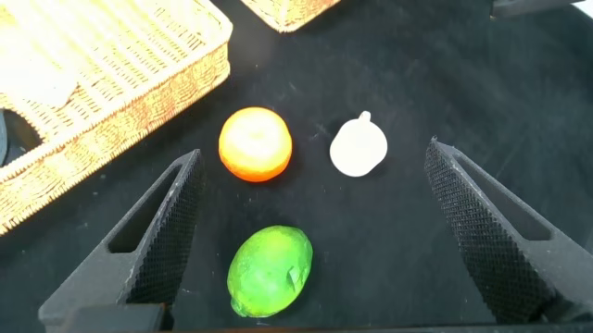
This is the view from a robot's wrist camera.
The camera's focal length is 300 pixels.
[request] Is the spot at pixel <473, 316> less than 200 millimeters from the camera? Reply YES or NO.
[reply] NO
[request] Taking depth into account, what's the distance between the spot at pixel <289, 67> and the spot at pixel <203, 77>?
[reply] roughly 119 millimeters
[request] Please tell me the depth of the spot at pixel <289, 67> as seen from the camera.
[reply] 393 millimeters or so.
[request] Quick check: how far is the spot at pixel <473, 316> from the spot at pixel <265, 232>?
[reply] Close to 232 millimeters.
[request] Which is the more faraway one, the spot at pixel <402, 125> or the spot at pixel <265, 232>?
[reply] The spot at pixel <402, 125>, I'd say.
[request] How far away from the viewer does the spot at pixel <203, 77> sit?
[reply] It's roughly 327 millimeters from the lens.
[request] In three-dimensional space, how far apart are the spot at pixel <214, 87> and the spot at pixel <402, 125>?
[reply] Somewhere around 242 millimeters.
[request] What depth does the camera see the spot at pixel <214, 87> at?
[reply] That's 358 millimeters.
